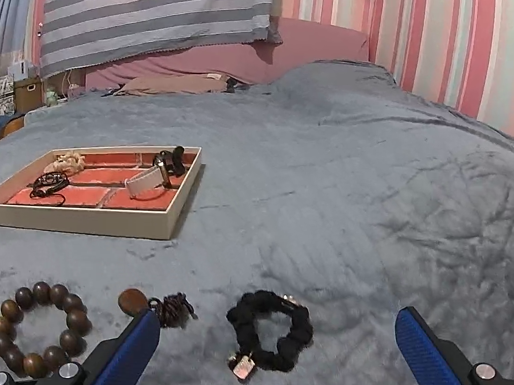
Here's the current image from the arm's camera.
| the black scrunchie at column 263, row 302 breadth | 2.4 in |
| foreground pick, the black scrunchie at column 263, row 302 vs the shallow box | the black scrunchie |
